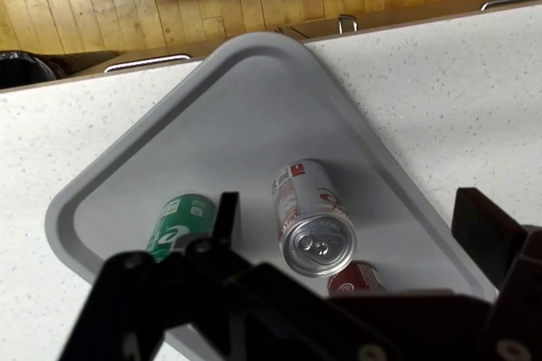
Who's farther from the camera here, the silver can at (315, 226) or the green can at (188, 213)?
The green can is deeper.
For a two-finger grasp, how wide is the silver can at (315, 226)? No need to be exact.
5cm
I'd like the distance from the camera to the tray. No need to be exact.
About 36cm from the camera.
